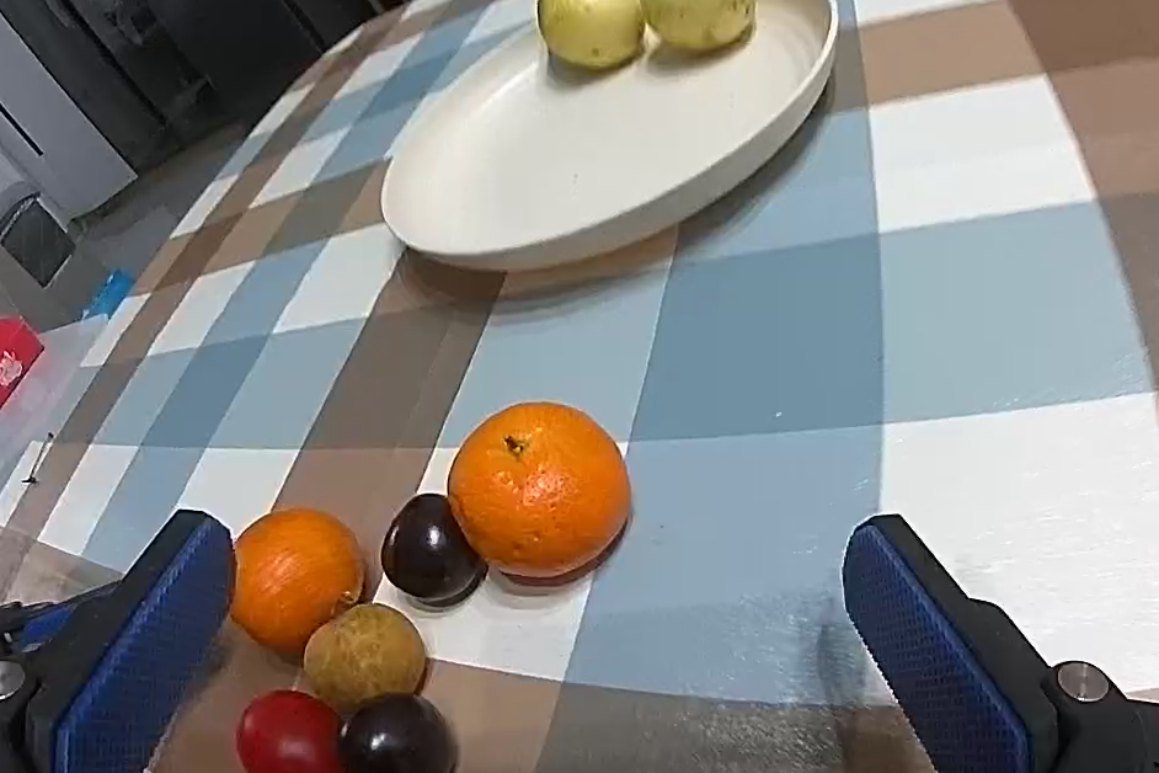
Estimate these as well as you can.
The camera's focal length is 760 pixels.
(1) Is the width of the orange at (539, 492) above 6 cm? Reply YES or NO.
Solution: NO
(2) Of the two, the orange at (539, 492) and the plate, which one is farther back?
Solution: the plate
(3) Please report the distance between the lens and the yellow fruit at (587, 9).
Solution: about 31.6 cm
